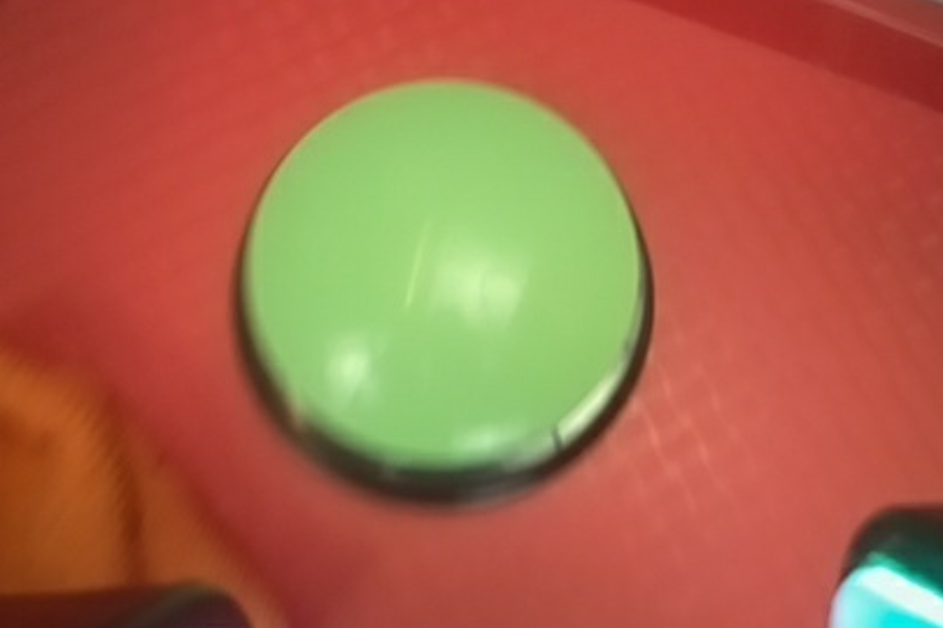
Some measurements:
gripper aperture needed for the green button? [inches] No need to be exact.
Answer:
Something like 3 inches.
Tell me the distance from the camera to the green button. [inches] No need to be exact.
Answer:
Roughly 5 inches.
